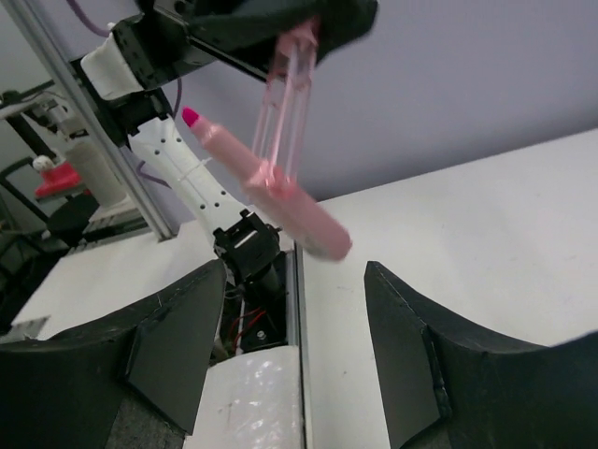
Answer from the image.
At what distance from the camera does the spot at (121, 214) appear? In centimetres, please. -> Its depth is about 101.9 cm.
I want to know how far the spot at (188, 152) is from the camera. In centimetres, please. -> I'd say 51.5 cm.
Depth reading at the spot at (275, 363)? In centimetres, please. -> Around 47.9 cm.
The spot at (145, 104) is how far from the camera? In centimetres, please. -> That's 50.7 cm.
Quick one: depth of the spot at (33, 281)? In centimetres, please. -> About 255.4 cm.
